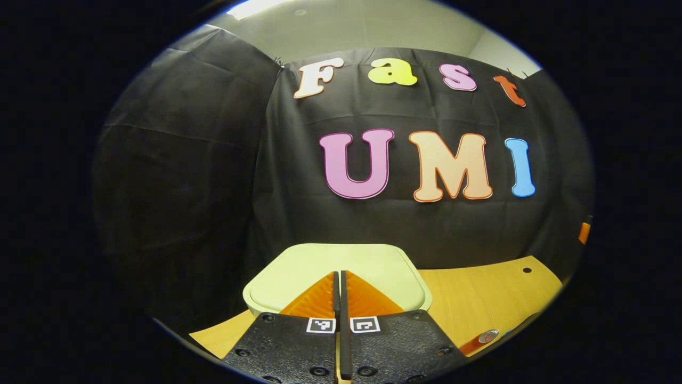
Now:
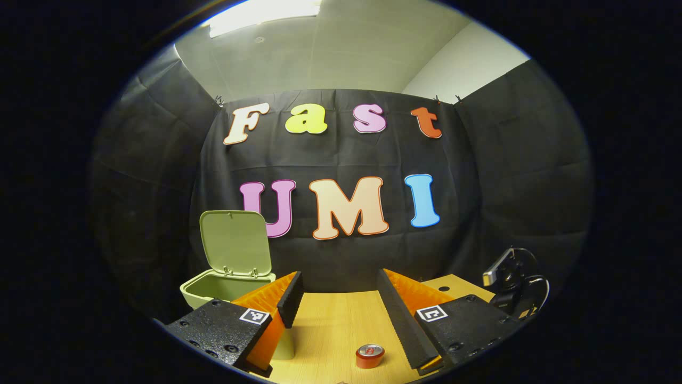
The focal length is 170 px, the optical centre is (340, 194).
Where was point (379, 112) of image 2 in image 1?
[466, 72]
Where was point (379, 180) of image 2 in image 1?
[482, 139]
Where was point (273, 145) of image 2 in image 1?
[357, 94]
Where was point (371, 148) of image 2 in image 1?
[468, 105]
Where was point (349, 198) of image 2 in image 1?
[454, 155]
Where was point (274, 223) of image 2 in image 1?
[365, 181]
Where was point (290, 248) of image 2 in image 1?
[383, 212]
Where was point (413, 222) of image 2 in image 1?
[514, 190]
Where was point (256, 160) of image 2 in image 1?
[338, 110]
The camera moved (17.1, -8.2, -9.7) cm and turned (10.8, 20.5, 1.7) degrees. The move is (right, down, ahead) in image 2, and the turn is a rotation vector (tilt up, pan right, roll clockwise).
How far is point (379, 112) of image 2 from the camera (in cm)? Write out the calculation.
In image 1: (466, 72)
Lens distortion: too large to triangulate
Estimated depth ≈ 84.0 cm
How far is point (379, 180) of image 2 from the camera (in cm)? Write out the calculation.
In image 1: (482, 139)
Lens distortion: too large to triangulate
Estimated depth ≈ 77.5 cm
